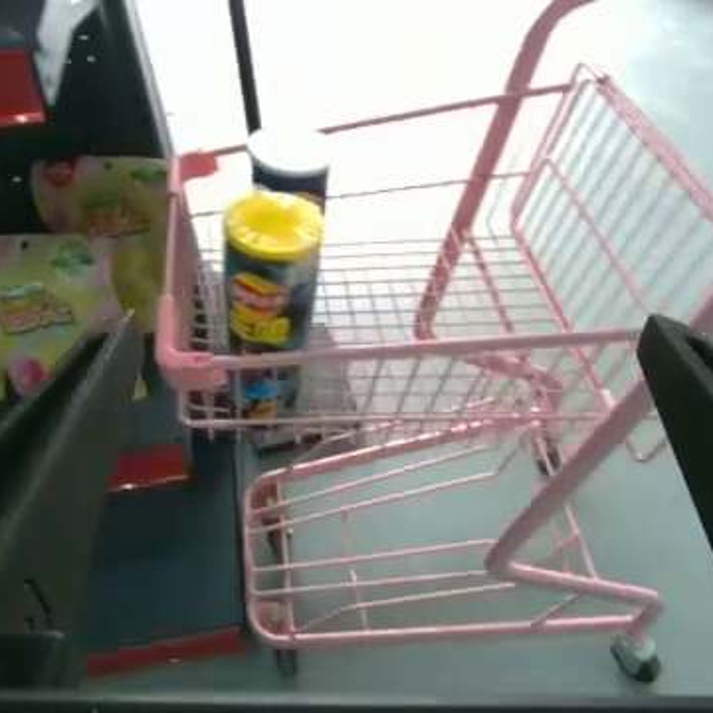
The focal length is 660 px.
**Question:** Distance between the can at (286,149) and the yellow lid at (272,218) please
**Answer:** ~100 mm

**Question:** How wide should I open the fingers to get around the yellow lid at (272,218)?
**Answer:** ~64 mm

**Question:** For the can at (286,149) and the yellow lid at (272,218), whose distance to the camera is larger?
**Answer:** The can

